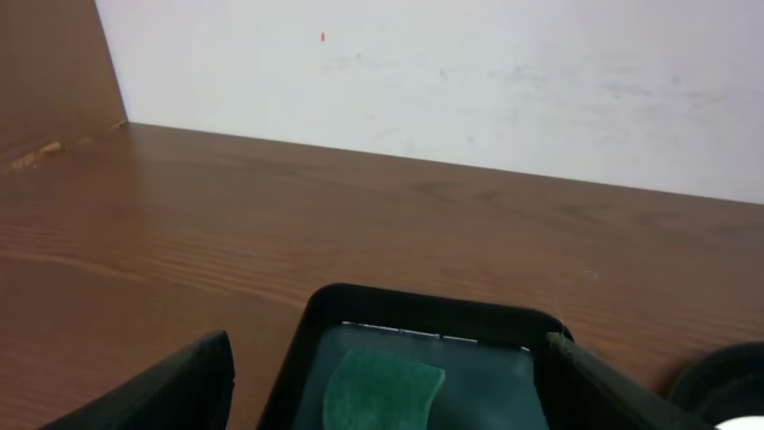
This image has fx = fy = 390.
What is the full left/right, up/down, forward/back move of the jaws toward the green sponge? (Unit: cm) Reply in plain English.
Approximately 0.0cm right, 12.3cm down and 9.3cm forward.
